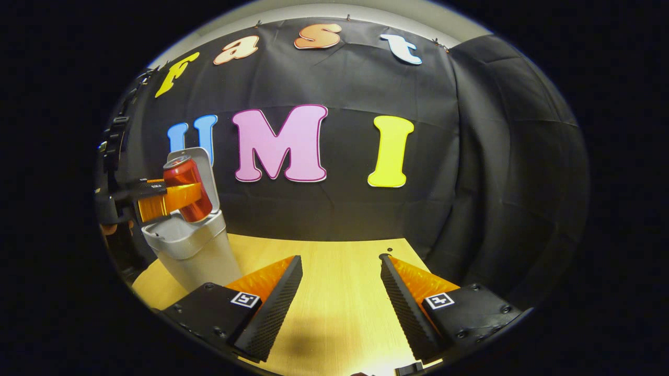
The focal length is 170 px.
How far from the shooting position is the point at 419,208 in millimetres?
668

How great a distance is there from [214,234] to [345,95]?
0.596 m

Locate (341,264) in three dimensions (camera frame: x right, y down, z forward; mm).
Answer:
(16, 298, 564)

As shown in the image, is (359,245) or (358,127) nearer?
(358,127)

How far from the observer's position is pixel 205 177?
0.304 m

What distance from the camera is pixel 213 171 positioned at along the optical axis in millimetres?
504

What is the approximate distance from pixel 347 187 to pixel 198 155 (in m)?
0.488

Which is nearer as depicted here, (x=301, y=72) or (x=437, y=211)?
(x=301, y=72)

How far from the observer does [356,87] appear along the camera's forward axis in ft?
1.543

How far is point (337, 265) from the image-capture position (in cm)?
56.0

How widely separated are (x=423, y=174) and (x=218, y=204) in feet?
2.307

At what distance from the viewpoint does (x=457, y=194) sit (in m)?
0.631

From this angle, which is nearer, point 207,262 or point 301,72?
point 207,262

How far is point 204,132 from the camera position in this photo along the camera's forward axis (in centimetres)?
43.7

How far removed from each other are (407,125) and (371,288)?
25.61 inches

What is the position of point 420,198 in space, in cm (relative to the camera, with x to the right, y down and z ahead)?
(35.4, 2.4, 64.8)

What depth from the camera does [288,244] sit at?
669 mm
